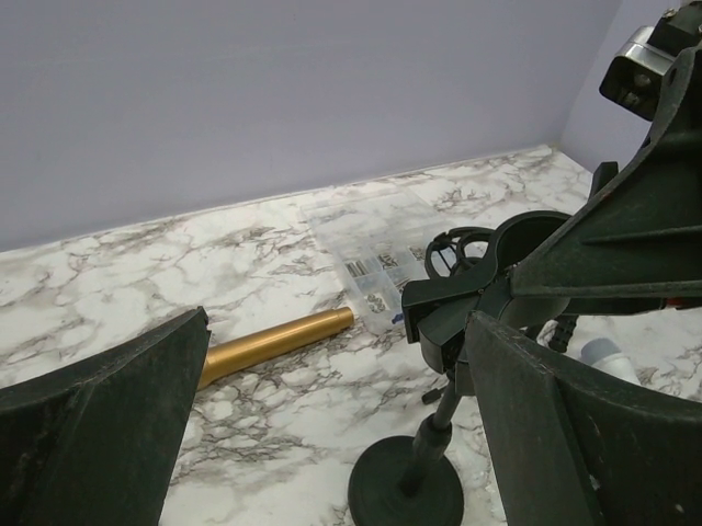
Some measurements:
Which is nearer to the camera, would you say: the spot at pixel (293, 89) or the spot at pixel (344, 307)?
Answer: The spot at pixel (344, 307).
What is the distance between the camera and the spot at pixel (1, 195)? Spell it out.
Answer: Twenty-two inches.
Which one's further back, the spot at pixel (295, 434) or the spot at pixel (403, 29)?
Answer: The spot at pixel (403, 29).
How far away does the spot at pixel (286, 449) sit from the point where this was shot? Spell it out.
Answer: Seventeen inches.
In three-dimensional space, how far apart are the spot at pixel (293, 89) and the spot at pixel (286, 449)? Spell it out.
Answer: Nineteen inches.
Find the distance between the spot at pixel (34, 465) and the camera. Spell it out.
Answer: Three inches.
